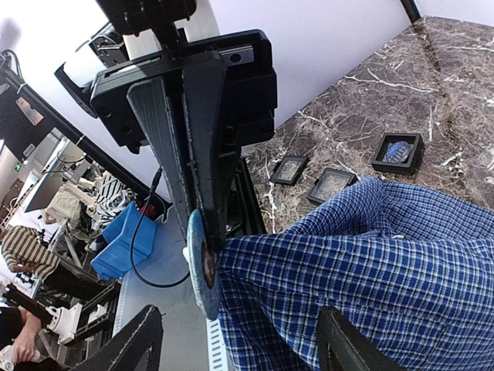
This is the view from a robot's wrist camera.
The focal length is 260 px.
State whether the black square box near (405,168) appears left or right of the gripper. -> Pretty sure it's right.
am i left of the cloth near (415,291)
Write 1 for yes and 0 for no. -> 1
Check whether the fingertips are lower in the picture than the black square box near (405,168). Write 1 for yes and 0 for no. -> 1.
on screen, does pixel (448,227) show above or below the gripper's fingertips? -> In the shot, pixel (448,227) is above the gripper's fingertips.
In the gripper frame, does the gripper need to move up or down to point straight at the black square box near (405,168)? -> The gripper should go down.
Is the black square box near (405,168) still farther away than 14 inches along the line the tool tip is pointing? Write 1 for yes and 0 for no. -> 0
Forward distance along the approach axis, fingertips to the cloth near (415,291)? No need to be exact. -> About 0.02 meters.
